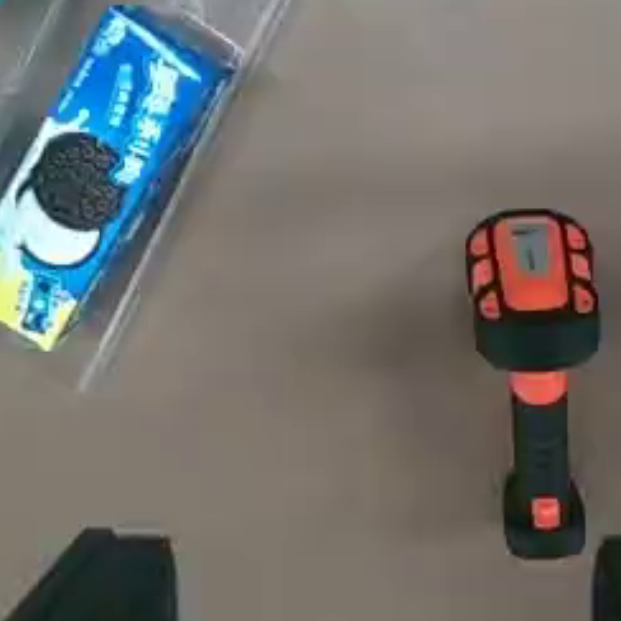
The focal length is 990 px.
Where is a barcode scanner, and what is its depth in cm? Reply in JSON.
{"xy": [525, 357], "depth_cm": 52.2}
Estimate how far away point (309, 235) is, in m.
0.60
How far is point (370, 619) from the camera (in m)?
0.67
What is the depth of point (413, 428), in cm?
63.0
